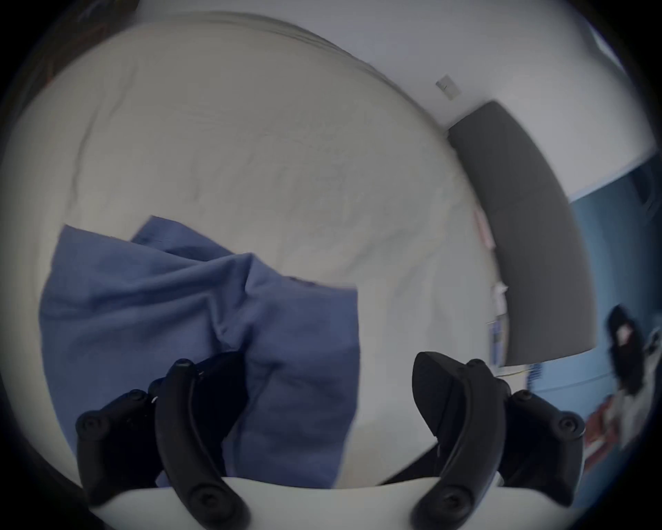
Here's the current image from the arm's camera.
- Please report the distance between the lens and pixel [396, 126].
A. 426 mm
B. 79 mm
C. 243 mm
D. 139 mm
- A
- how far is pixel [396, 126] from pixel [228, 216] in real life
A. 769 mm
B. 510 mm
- B
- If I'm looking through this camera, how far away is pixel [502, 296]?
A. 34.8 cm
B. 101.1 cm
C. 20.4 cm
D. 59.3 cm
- D
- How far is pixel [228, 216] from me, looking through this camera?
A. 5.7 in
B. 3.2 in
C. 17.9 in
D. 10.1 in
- A
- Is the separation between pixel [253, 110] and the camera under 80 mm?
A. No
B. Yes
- A
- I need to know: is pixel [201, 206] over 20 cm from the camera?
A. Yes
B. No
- B
